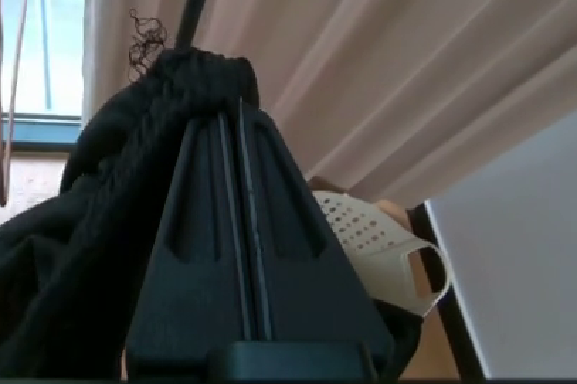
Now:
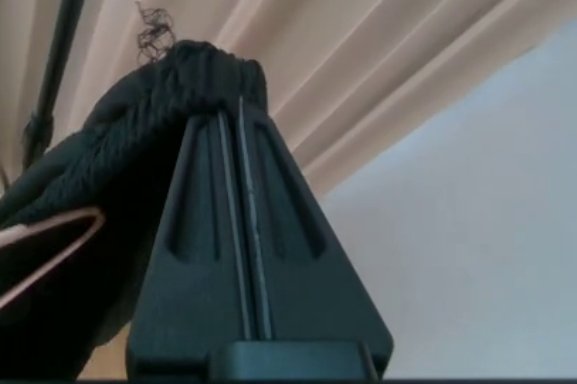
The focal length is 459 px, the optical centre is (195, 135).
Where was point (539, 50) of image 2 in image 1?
out of view
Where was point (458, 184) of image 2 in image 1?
out of view
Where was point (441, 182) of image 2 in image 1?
[576, 189]
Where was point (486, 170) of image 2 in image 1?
out of view
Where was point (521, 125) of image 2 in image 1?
out of view
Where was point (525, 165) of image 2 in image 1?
out of view
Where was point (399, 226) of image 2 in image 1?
[521, 234]
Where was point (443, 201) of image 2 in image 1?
[576, 211]
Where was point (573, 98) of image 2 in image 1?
out of view
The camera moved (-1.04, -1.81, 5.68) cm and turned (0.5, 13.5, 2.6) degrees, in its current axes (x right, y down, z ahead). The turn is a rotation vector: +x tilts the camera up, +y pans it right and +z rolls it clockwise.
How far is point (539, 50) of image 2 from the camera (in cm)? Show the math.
Match in image 1: out of view, so can't triangulate
Depth ≈ 91.3 cm
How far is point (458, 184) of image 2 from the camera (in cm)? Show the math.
Match in image 1: out of view, so can't triangulate
Depth ≈ 109.9 cm
